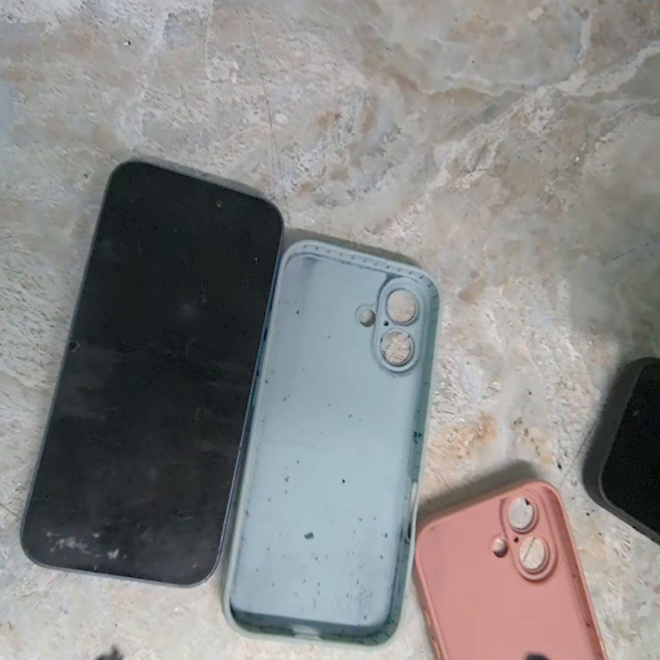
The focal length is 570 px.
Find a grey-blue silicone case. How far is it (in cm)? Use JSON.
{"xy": [320, 557], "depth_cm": 23.1}
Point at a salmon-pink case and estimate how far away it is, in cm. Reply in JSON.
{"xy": [505, 602], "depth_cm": 25.0}
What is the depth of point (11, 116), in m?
0.222
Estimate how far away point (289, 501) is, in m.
0.230
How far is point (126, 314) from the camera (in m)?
0.215
